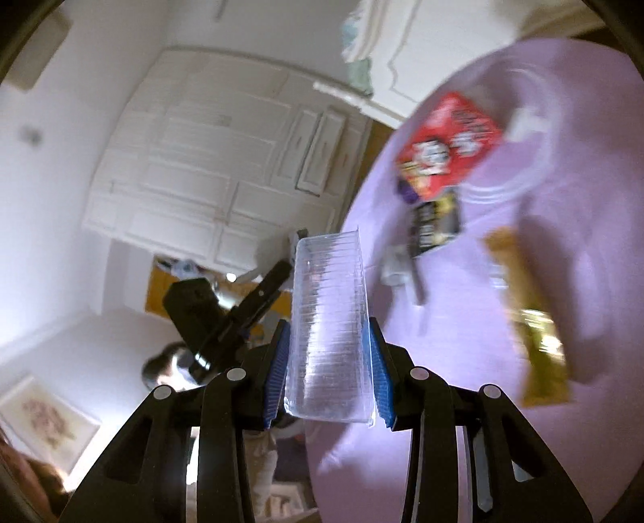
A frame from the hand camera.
Question: Give the range difference of the spot at [304, 169] relative to the spot at [424, 381].
Answer: 2.06 metres more distance.

Question: Is the spot at [241, 268] nearer the camera than the spot at [517, 231] is?
Answer: No

Question: Guess how far the spot at [321, 128] is from the lens.
Answer: 2.13 metres or so.

Question: Need depth of the spot at [122, 250] from the camera.
Answer: I'd say 2.44 metres.

Question: Find the real distance, not the image one, between the spot at [321, 128] and the spot at [424, 381].
Answer: approx 2.48 metres

